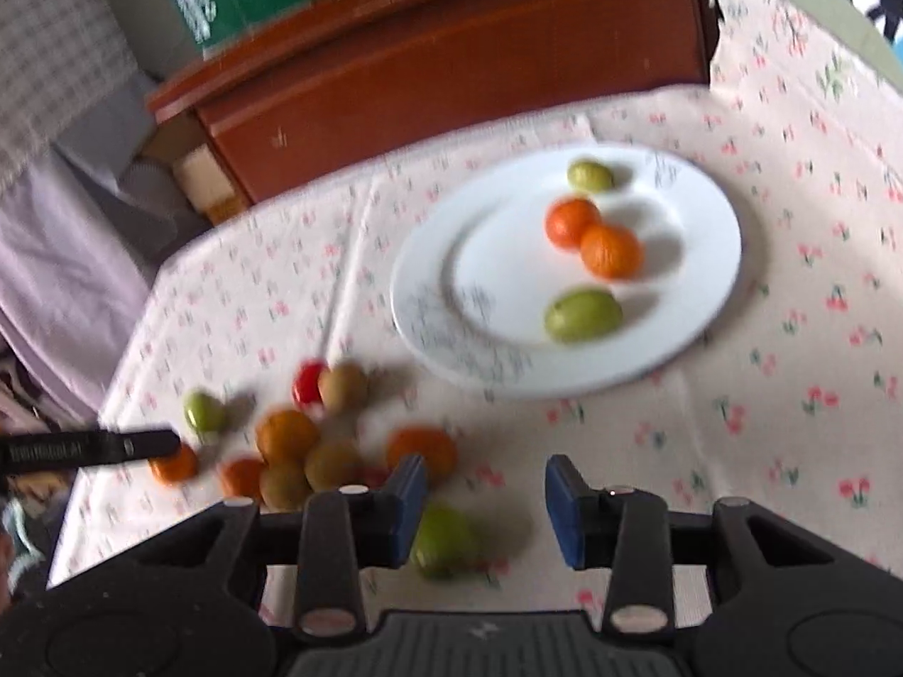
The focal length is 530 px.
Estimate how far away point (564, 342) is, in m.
0.25
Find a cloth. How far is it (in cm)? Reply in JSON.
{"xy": [870, 389], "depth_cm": 19.0}
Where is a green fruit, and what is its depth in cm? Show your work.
Pixel: (582, 315)
Opposite edges: (545, 324), (620, 305)
Size in pixels = √((620 − 545)² + (324 − 305)²) = 77 px
Real size ≈ 3.7 cm
Distance from the camera = focal length × real size ÷ size in pixels = 530 × 3.7 ÷ 77 = 25.5 cm
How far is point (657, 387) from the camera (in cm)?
23.3
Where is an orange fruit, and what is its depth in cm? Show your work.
Pixel: (566, 222)
Opposite edges: (551, 242), (588, 200)
Size in pixels = √((588 − 551)² + (242 − 200)²) = 56 px
Real size ≈ 3.3 cm
Distance from the camera = focal length × real size ÷ size in pixels = 530 × 3.3 ÷ 56 = 31.2 cm
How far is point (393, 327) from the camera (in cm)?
31.7
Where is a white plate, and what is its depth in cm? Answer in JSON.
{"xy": [475, 279], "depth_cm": 31.4}
